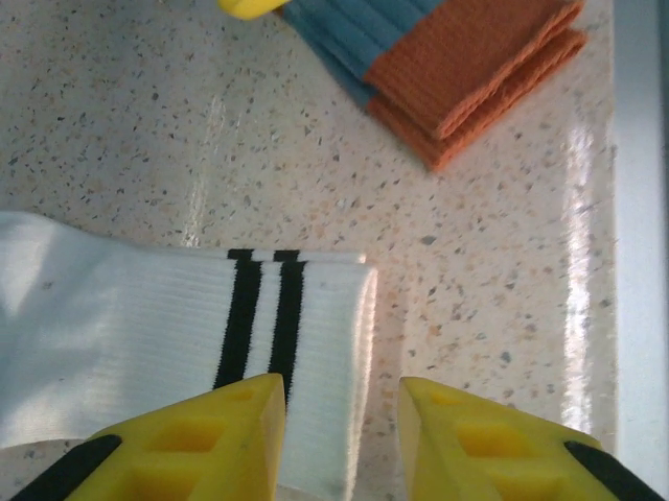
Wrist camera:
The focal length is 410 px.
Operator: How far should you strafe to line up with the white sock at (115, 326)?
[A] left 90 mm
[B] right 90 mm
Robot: A
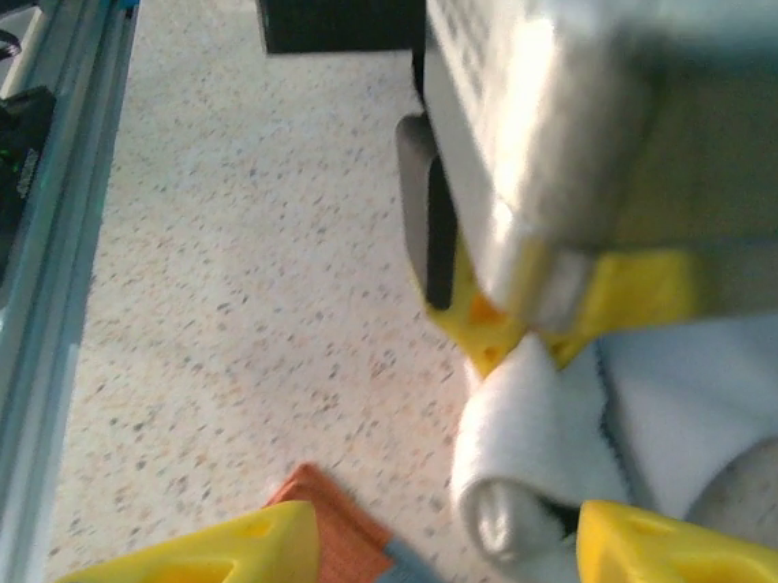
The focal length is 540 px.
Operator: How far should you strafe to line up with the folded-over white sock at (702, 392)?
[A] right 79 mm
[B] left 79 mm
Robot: A
